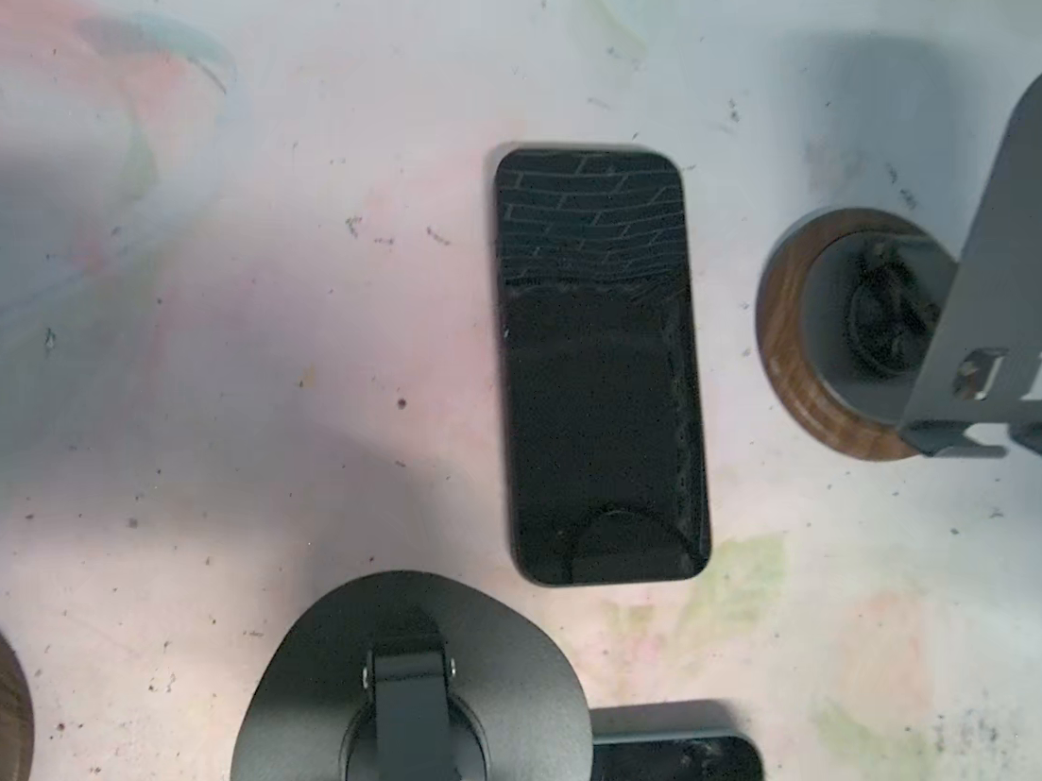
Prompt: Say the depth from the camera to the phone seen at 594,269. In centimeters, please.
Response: 23.0

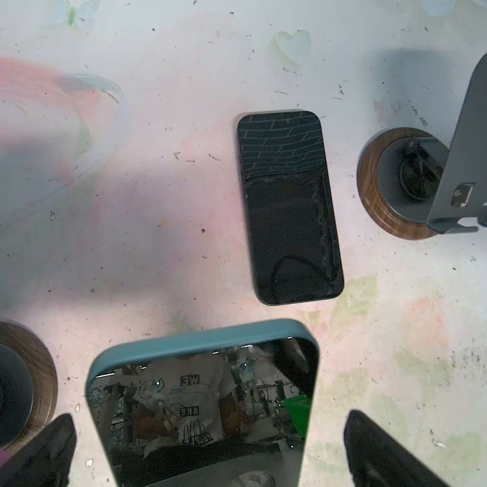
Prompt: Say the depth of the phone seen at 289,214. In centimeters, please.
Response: 22.2

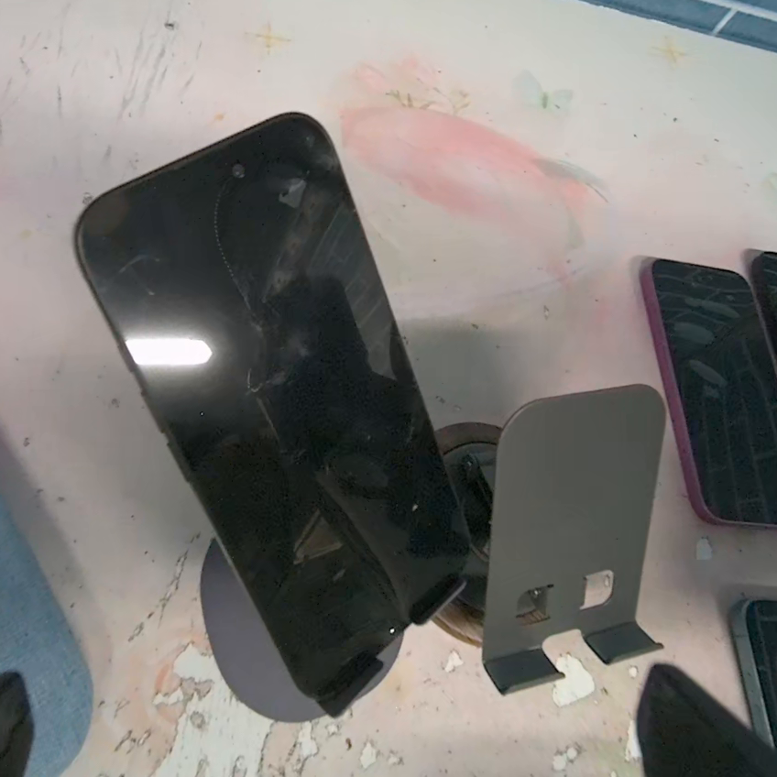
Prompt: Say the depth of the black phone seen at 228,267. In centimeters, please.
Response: 15.3

